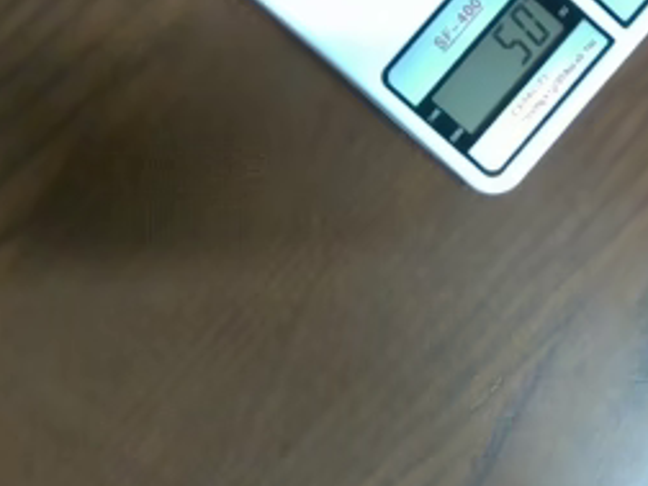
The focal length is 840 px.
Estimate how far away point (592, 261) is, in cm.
31.3
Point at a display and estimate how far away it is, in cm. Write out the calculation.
Pixel: (523, 34)
Edge pixels: (452, 116), (545, 9)
Apparent span = √((545 − 452)² + (116 − 9)²) = 142 px
Real span ≈ 5.1 cm
Distance = focal length × real span / apparent span = 840 × 5.1 / 142 = 30.2 cm
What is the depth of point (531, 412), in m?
0.310
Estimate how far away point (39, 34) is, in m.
0.318
